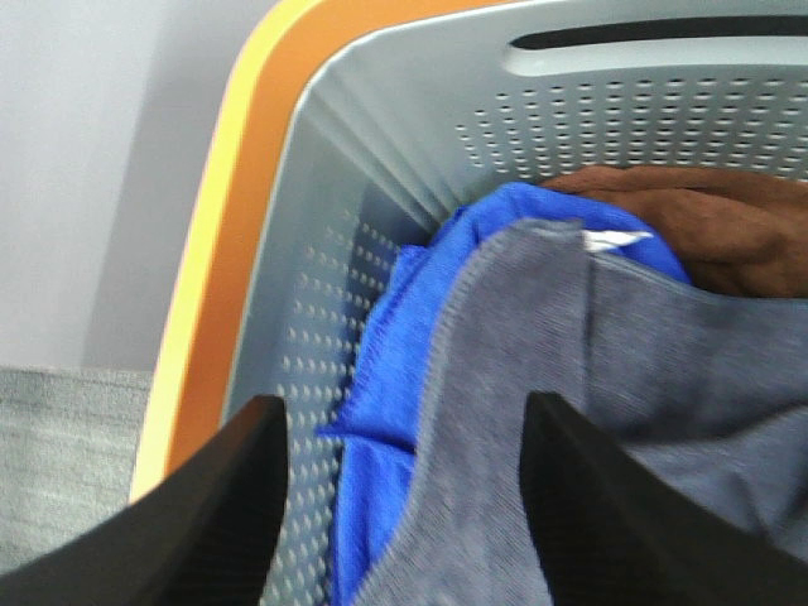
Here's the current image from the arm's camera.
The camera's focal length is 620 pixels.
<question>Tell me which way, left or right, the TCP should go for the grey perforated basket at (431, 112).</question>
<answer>Right</answer>
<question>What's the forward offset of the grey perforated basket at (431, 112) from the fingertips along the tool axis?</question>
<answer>~14.3cm</answer>
